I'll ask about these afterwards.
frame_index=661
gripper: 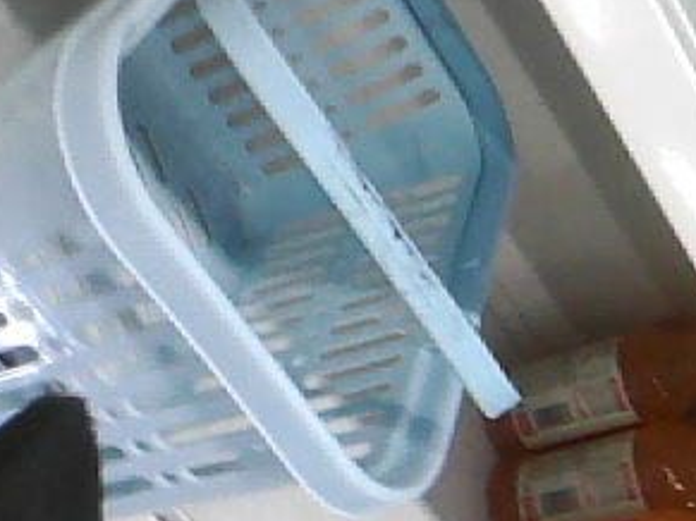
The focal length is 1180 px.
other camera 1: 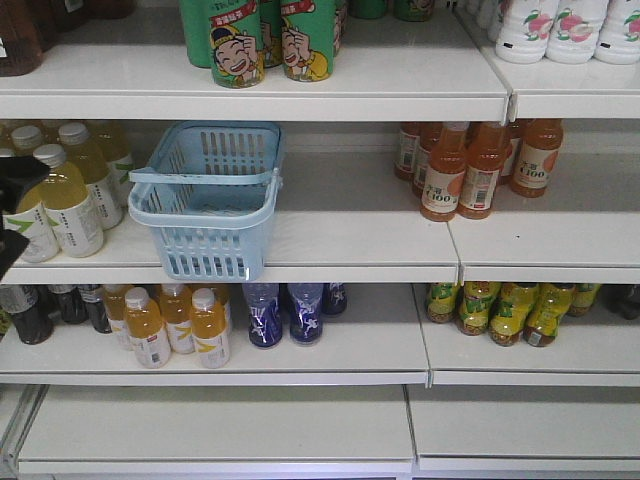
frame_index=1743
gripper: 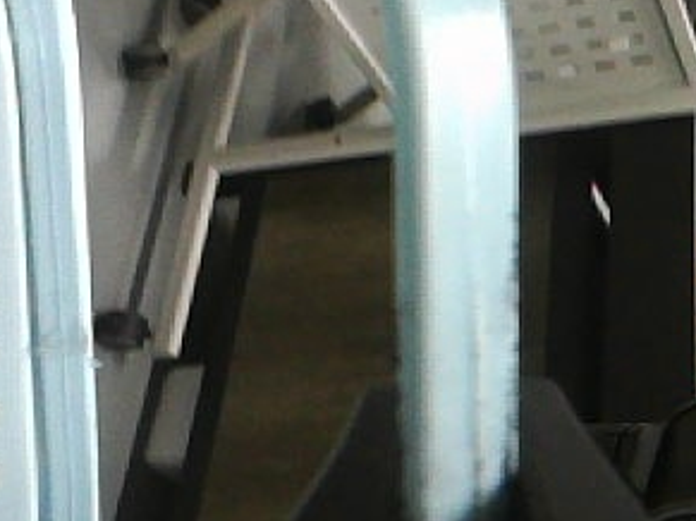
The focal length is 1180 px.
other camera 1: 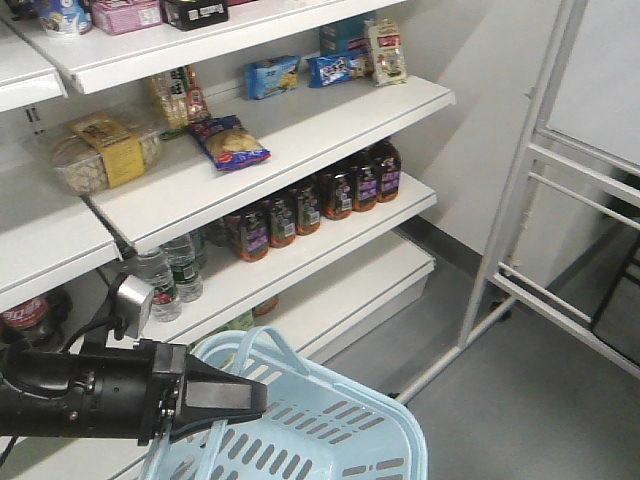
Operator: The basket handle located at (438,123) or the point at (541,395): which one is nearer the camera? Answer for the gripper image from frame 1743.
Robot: Should be the basket handle located at (438,123).
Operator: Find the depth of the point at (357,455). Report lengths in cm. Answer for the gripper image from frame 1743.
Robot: It's roughly 10.3 cm from the lens.
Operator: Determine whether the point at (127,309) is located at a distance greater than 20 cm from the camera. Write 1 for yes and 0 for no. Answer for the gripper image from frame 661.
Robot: 1
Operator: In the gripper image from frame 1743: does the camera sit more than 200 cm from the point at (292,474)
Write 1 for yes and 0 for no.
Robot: 0
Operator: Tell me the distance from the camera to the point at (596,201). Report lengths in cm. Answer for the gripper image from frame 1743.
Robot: Somewhere near 146.2 cm.
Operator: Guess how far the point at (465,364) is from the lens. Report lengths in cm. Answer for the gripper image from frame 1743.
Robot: The point at (465,364) sits about 8.8 cm away.
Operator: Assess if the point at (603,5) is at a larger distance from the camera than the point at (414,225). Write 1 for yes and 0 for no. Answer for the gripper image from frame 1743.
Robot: 1
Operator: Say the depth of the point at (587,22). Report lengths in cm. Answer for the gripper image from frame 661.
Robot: Roughly 32.8 cm from the viewpoint.
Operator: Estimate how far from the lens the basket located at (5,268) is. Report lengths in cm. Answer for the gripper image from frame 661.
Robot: It's 39.1 cm away.
